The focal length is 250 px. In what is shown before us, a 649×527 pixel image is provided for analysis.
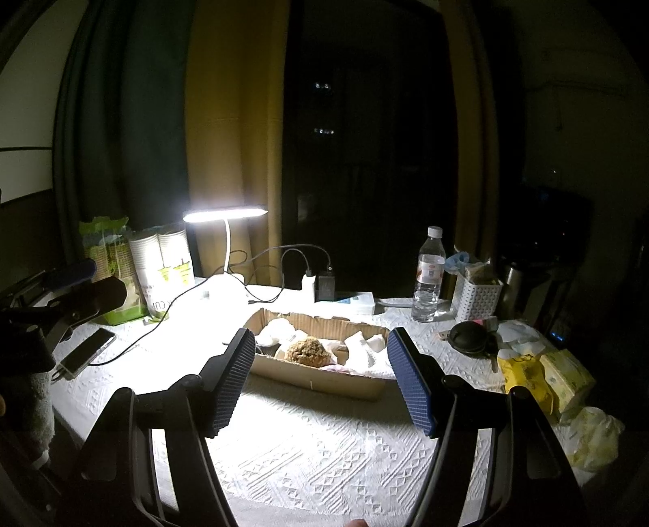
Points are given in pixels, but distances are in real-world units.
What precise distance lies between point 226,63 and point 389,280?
93.9 centimetres

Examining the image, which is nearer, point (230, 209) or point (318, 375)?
point (318, 375)

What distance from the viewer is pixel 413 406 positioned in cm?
8.4

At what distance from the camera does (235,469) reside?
0.757 ft

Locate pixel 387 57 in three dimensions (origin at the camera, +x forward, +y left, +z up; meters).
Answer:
(0.688, -0.253, 0.795)

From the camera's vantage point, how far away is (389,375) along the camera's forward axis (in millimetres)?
312

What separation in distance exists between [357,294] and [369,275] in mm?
292

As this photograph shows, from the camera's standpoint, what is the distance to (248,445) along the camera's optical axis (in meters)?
0.27

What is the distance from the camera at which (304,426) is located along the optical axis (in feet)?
1.02

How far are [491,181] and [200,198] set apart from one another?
1116 millimetres

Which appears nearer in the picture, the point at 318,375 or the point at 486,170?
the point at 318,375

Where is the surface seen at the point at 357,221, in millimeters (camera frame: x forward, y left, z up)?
(849, -124, 149)

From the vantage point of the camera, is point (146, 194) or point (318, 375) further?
point (146, 194)

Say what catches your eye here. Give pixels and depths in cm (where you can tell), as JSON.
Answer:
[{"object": "phone", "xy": [85, 351]}, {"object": "lamp cable", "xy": [131, 346]}, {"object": "white tablecloth", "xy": [325, 454], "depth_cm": 26.7}, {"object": "brown sponge", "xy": [308, 351], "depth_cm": 37.1}, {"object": "desk lamp", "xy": [225, 213], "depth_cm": 42.0}, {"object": "cardboard box", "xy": [316, 375], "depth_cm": 35.0}]

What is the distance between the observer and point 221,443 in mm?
267

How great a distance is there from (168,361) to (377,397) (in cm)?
39.1

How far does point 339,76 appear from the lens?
67.4 centimetres

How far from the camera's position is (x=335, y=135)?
74.2 cm
